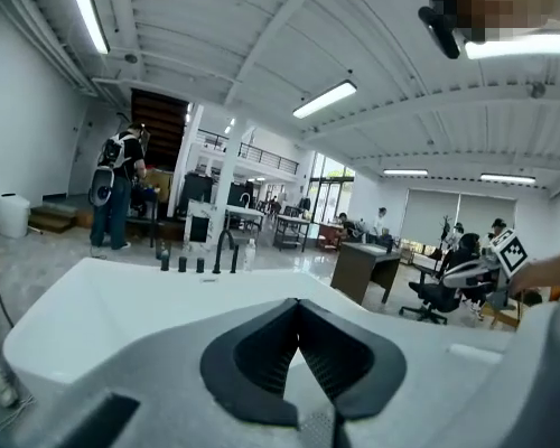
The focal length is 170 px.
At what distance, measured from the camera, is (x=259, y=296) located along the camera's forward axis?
110.8 cm

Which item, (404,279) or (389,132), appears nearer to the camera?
(389,132)

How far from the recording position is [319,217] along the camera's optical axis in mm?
5300

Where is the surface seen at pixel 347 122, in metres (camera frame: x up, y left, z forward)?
(1.783, -1.163, 2.522)

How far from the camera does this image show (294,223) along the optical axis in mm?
3838

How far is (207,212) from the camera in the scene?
2.66 metres

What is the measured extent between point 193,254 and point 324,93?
9.752ft

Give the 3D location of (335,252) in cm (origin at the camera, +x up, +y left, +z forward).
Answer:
(-82.0, -155.6, 457.7)

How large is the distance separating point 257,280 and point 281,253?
98.97 inches

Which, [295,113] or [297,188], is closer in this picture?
[295,113]

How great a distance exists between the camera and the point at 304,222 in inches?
151.36

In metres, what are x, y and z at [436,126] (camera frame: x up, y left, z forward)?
(1.585, -2.499, 1.812)

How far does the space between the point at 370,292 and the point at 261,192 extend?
4.99 m

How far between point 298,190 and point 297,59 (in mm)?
3884

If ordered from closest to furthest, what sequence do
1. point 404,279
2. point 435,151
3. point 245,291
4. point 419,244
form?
point 245,291 < point 435,151 < point 404,279 < point 419,244

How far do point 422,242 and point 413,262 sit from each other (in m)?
0.75

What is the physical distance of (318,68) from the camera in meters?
1.62

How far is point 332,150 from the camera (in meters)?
4.09

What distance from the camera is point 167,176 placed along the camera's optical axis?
260.8 cm

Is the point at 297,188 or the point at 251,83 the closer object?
the point at 251,83

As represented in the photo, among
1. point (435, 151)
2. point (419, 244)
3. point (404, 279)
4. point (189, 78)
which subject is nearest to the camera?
point (189, 78)

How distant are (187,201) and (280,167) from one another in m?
3.18

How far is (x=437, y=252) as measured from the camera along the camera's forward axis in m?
3.88
